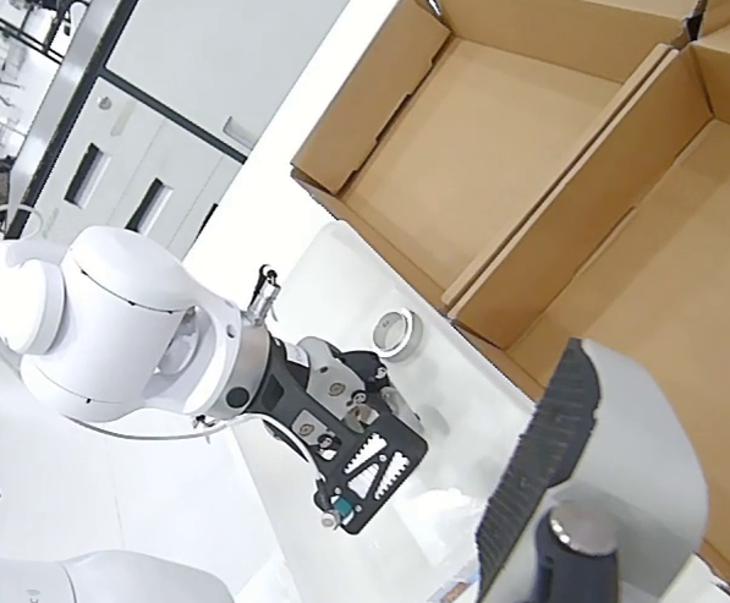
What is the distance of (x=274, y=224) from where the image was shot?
775 millimetres

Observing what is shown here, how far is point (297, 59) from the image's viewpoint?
3.745 ft

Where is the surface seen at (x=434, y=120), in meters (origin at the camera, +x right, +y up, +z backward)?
(0.062, 0.180, -0.624)

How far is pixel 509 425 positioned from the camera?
43.0 centimetres

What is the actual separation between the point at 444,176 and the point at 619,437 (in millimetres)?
520

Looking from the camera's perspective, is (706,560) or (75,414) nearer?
(706,560)

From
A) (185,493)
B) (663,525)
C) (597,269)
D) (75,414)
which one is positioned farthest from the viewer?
(185,493)

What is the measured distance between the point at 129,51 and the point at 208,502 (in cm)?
133.7

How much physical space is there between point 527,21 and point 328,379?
0.359 meters

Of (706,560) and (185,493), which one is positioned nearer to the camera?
(706,560)

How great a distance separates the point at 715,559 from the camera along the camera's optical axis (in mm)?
297

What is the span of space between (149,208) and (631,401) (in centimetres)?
112.0

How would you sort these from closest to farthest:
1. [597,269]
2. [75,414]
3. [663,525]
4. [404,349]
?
[663,525] < [75,414] < [597,269] < [404,349]

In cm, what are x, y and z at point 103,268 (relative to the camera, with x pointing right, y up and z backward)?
(-14.0, 1.8, -29.4)

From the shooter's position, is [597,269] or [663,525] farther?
[597,269]

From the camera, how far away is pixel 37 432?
3241mm

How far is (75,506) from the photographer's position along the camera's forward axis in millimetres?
2513

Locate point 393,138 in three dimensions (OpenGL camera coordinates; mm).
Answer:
(21, 173, -660)

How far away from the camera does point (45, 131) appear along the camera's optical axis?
40.15 inches

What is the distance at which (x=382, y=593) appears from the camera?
1.458 feet

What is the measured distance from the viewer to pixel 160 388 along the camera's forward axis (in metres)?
0.348

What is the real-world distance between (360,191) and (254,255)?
19.9cm

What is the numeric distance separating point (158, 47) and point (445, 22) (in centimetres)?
56.0
